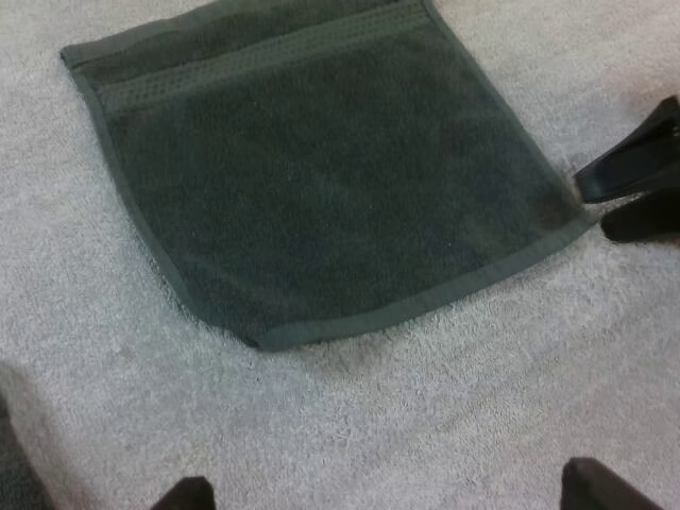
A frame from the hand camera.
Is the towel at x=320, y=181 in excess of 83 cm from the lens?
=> No
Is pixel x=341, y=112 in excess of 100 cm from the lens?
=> No
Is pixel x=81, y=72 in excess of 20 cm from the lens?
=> Yes
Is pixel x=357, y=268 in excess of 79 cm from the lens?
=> No
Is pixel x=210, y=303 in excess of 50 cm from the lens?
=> No
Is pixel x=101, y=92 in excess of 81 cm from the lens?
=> No
